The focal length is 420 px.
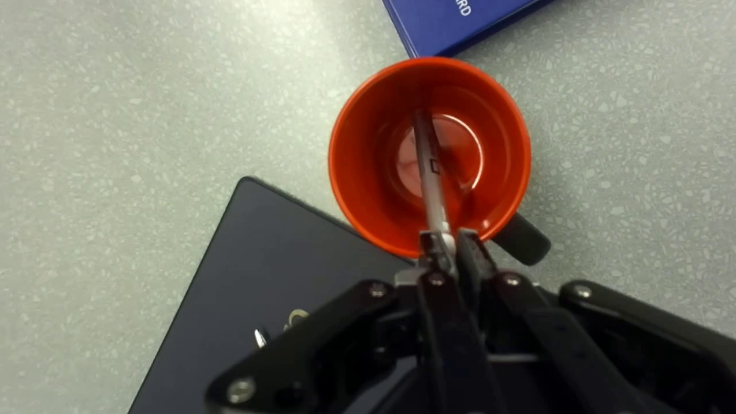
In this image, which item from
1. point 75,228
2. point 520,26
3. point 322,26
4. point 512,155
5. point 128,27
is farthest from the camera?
point 75,228

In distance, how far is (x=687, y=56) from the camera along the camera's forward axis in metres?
0.232

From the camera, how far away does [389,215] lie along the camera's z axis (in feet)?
0.765

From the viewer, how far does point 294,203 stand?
0.935ft

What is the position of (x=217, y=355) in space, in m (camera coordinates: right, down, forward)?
(-0.105, 0.104, 0.296)

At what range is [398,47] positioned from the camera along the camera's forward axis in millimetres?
265

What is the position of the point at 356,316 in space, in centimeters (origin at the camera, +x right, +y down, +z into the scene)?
(-0.3, 2.8, 10.9)

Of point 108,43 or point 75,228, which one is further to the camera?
point 75,228

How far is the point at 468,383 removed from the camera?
0.257 feet

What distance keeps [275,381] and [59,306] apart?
1.138ft

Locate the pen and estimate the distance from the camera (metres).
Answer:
(428, 166), 0.202 metres

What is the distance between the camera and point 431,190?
0.192m

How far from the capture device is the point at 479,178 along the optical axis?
0.251 m

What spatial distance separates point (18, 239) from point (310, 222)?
254 mm

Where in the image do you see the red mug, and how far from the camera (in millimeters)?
(359, 189), 216 millimeters

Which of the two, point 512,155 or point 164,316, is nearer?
point 512,155

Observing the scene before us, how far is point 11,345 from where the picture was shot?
35.9 centimetres

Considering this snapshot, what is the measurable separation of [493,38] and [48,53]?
32.4 cm

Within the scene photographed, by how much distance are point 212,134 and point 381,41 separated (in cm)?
13.3
